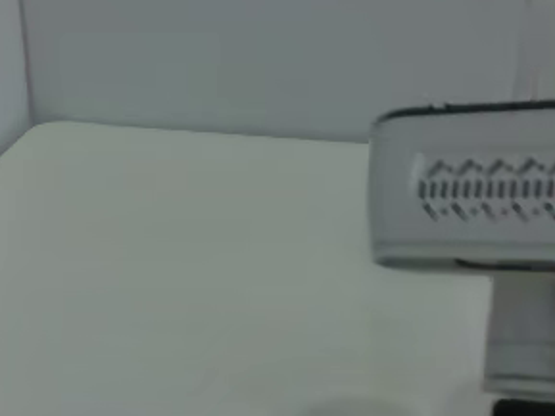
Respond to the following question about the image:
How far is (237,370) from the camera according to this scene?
65.6cm

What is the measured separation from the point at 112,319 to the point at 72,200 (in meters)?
0.18

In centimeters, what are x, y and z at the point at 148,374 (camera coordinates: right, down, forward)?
(-7.2, 9.4, 64.9)

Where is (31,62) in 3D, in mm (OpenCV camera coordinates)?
(-206, -123, 977)

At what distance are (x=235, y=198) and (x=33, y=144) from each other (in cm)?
19.5

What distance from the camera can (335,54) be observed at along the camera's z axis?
934 millimetres

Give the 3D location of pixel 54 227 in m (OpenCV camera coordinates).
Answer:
(-0.157, 0.013, 0.819)

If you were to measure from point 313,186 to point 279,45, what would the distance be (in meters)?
0.12

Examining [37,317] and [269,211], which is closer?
[37,317]

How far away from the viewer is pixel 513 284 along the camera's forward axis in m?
0.37

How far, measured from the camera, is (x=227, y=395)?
633 millimetres

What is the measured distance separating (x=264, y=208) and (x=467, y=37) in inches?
8.18

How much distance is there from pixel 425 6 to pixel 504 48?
68 mm

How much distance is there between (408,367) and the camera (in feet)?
2.18

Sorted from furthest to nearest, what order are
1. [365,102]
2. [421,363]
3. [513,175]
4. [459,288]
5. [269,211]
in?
1. [365,102]
2. [269,211]
3. [459,288]
4. [421,363]
5. [513,175]

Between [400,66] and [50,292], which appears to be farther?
[400,66]

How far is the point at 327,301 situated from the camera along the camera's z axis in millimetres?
732

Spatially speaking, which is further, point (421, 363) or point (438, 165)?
point (421, 363)

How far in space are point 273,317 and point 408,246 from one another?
36.2cm

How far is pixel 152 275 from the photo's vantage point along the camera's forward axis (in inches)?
29.82

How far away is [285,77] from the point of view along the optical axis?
950 mm

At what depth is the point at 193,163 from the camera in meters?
0.93

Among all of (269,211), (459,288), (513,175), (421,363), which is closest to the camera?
(513,175)
